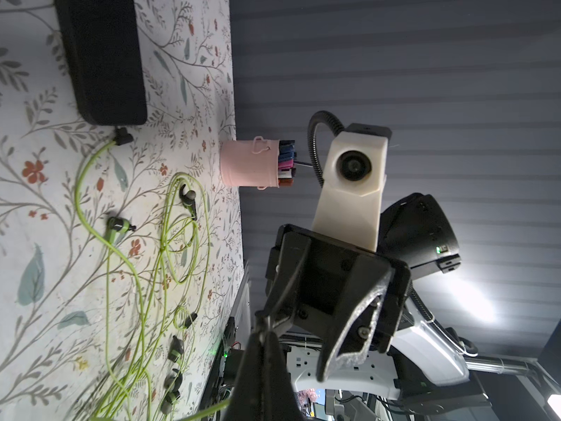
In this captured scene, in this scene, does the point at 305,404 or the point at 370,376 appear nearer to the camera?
the point at 370,376

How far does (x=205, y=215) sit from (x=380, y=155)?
31.5 cm

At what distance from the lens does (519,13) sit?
523 millimetres

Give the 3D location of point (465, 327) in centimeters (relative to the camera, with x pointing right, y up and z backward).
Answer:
(57.4, -34.2, -79.2)

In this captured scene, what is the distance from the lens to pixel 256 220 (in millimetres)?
716

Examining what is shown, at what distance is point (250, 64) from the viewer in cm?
57.8

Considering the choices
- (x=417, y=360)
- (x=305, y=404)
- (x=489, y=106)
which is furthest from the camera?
(x=489, y=106)

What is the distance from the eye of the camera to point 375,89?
1.915ft

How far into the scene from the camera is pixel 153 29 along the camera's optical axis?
0.769 feet

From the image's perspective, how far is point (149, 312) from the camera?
0.242 m

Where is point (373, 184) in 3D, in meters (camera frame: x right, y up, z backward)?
(0.058, 0.016, -0.156)

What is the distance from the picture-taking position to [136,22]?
0.642 ft

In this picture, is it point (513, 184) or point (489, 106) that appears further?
point (513, 184)

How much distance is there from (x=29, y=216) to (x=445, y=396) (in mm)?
537

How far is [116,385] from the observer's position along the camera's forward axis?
0.643 ft

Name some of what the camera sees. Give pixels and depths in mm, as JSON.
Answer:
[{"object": "loose plug", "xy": [122, 136], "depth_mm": 189}]

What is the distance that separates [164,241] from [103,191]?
0.093m

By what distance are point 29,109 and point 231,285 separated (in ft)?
1.672
